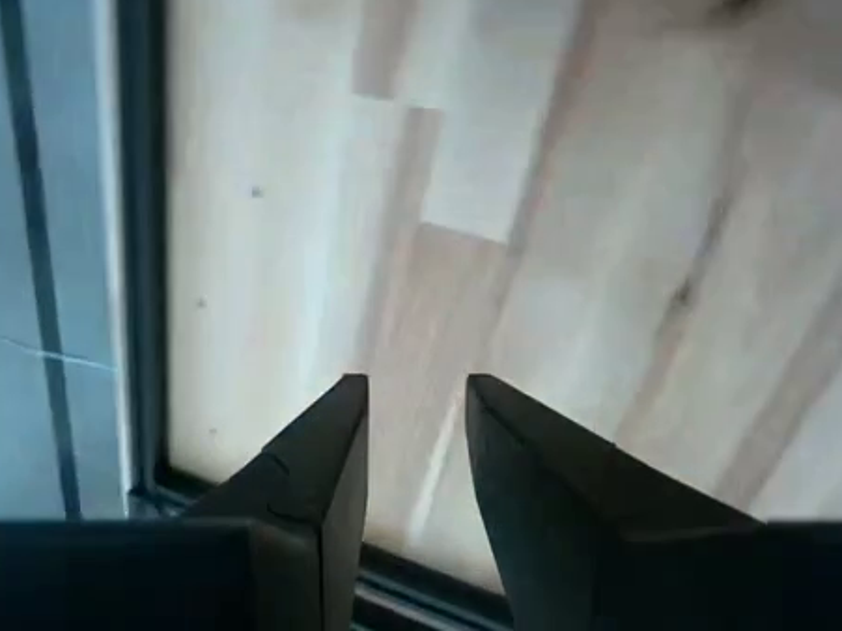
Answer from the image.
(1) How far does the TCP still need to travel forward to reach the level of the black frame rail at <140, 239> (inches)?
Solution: 9.0
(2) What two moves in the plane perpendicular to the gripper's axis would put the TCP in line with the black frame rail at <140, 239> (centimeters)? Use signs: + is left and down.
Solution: 13.7, 2.7
